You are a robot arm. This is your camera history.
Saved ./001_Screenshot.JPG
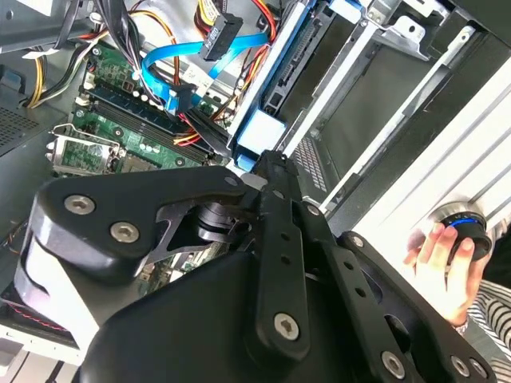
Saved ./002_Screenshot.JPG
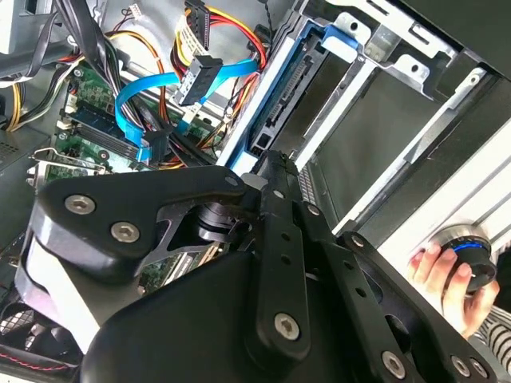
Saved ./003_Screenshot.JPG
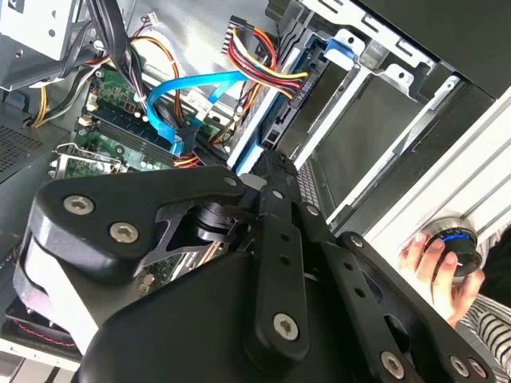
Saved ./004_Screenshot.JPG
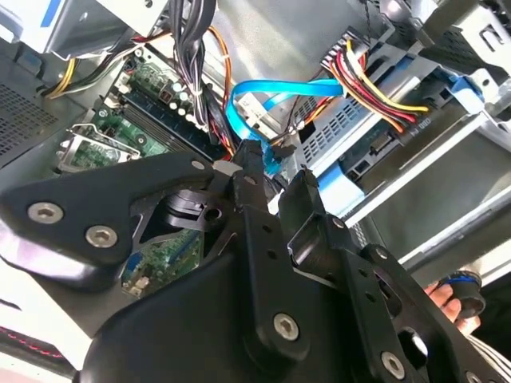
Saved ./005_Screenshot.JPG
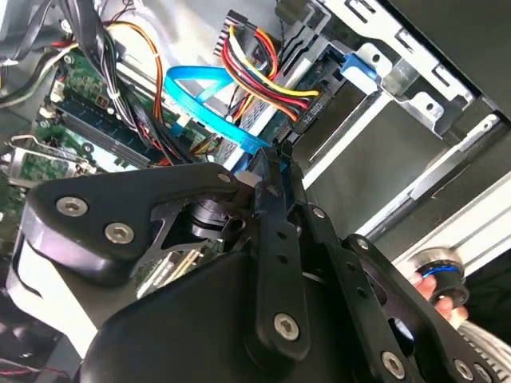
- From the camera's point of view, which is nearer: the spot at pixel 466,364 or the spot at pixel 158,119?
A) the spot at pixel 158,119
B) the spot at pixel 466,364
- B)
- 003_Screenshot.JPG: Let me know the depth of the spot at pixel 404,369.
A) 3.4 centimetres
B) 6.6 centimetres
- B)
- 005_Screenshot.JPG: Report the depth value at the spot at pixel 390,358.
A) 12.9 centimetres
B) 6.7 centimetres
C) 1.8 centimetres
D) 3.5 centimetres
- B)
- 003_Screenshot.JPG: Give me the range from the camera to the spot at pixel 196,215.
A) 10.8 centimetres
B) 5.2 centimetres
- A)
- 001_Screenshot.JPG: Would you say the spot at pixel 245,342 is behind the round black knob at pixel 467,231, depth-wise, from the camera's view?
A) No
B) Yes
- A)
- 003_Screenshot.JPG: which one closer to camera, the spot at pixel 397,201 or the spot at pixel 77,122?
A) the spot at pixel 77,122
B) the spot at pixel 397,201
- B)
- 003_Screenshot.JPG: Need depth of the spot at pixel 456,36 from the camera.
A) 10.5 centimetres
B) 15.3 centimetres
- B)
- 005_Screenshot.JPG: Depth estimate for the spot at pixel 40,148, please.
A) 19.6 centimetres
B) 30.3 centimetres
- B)
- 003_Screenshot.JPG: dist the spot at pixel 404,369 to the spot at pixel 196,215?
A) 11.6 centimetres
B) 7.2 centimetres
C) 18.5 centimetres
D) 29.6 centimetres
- B)
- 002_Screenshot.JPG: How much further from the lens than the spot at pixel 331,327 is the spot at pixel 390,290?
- 2.4 centimetres
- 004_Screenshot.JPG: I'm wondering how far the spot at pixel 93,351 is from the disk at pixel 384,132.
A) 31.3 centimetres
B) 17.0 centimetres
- B)
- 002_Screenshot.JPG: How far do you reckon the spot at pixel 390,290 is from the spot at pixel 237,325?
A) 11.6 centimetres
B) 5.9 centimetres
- B)
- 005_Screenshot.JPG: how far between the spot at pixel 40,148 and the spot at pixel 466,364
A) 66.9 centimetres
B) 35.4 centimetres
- B)
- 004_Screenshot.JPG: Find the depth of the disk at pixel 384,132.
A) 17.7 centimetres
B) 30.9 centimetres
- A)
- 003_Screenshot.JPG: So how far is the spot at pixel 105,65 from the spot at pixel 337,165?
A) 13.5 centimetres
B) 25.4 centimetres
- B)
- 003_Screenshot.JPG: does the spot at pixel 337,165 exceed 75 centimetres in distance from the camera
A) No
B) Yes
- A)
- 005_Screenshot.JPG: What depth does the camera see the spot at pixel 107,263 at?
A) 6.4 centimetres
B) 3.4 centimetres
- A)
